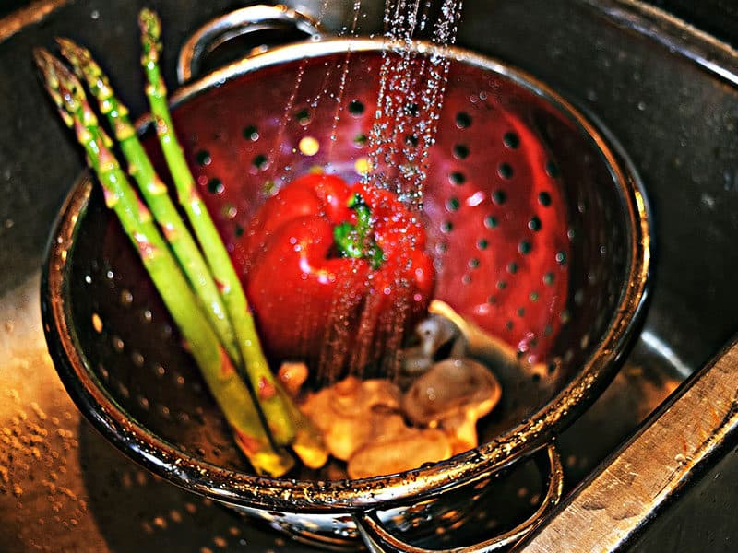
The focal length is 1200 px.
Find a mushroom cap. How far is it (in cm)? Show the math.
Location: (451, 392)
Edges: (402, 405), (498, 382)
Apparent span = √((498 - 402)² + (405 - 382)²) = 99 px
Physical span ≈ 4.4 cm
Distance = focal length × physical span / apparent span = 1200 × 4.4 / 99 = 53.3 cm
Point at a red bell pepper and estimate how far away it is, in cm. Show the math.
Location: (333, 271)
Edges: (248, 225), (418, 317)
Apparent span = √((418 - 248)² + (317 - 225)²) = 193 px
Physical span ≈ 8.8 cm
Distance = focal length × physical span / apparent span = 1200 × 8.8 / 193 = 54.7 cm
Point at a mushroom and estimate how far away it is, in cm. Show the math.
Location: (354, 414)
Edges: (312, 420), (398, 406)
Apparent span = √((398 - 312)² + (420 - 406)²) = 87 px
Physical span ≈ 3.9 cm
Distance = focal length × physical span / apparent span = 1200 × 3.9 / 87 = 53.8 cm
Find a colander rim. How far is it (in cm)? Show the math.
Location: (378, 485)
Edges: (74, 397), (646, 264)
Apparent span = √((646 - 74)² + (397 - 264)²) = 587 px
Physical span ≈ 21.7 cm
Distance = focal length × physical span / apparent span = 1200 × 21.7 / 587 = 44.4 cm
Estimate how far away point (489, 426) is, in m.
0.53
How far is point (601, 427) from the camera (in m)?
0.54
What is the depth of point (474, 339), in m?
0.56
